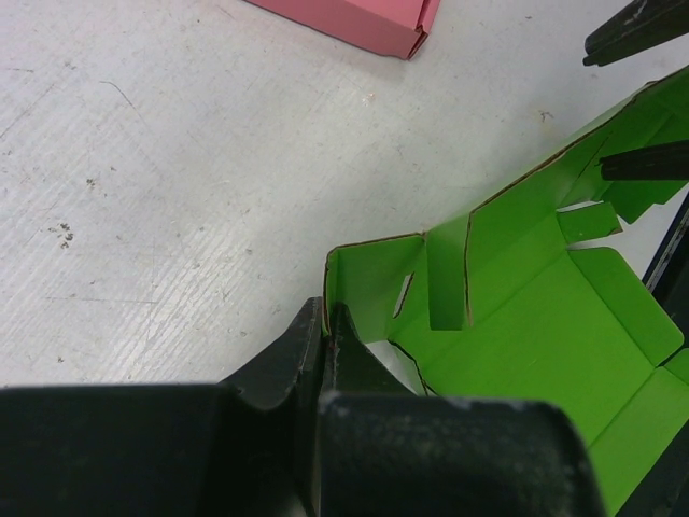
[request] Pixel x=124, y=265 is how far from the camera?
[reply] 19.5 centimeters
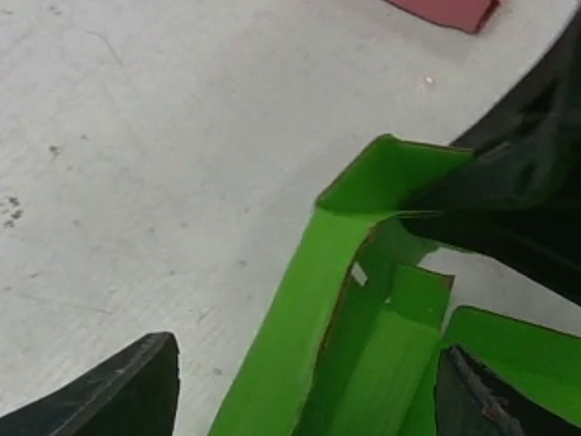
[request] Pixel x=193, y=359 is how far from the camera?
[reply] 24.8 centimeters
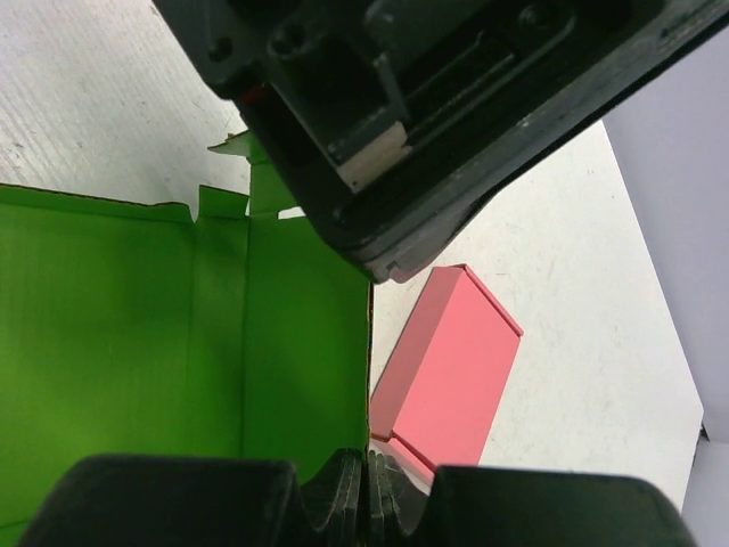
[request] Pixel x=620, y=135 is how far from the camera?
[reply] 54.3 centimeters
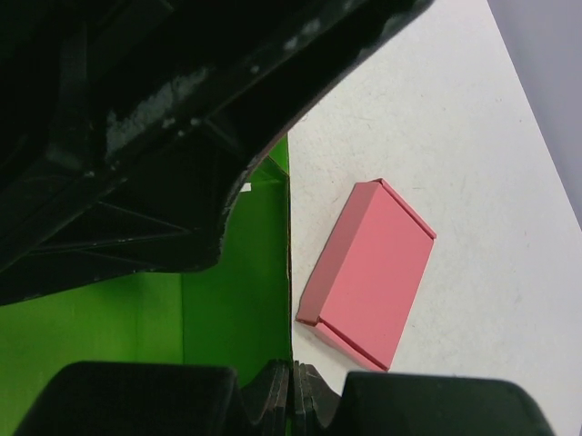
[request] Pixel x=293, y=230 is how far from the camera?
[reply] 25.5 centimeters
